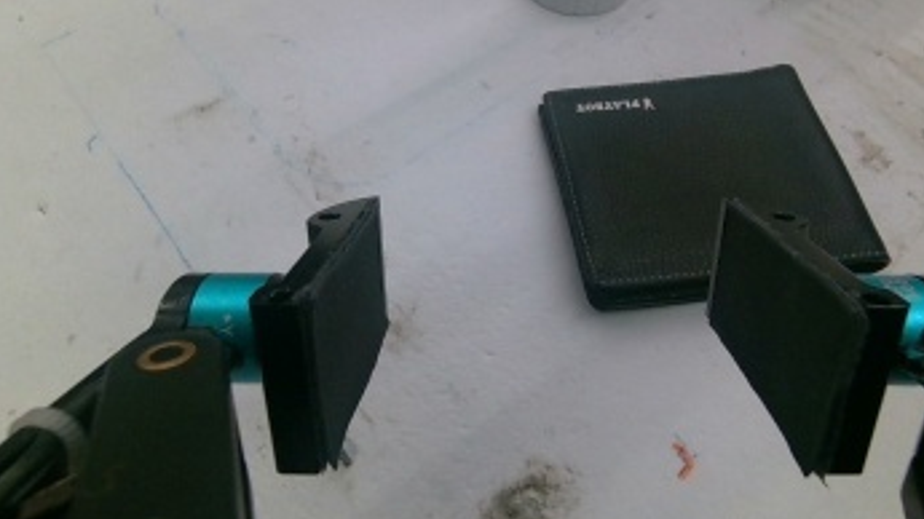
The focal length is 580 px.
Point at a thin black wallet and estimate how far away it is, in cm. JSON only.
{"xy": [665, 145], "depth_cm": 23.5}
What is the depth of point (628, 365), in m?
0.21
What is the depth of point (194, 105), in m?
0.26
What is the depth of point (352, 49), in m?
0.28
